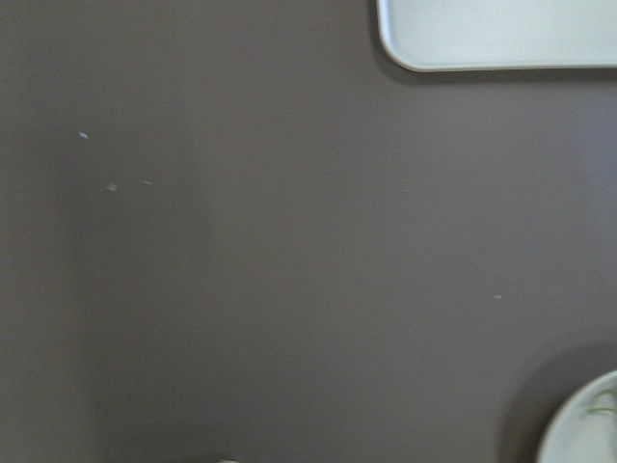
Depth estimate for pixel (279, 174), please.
37.2 centimetres.

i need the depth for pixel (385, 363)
35.9 centimetres.

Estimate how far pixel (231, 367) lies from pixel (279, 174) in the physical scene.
16.1 centimetres.

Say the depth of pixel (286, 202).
37.0 centimetres.

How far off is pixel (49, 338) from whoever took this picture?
36.0 centimetres.

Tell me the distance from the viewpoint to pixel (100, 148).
37.3 centimetres.

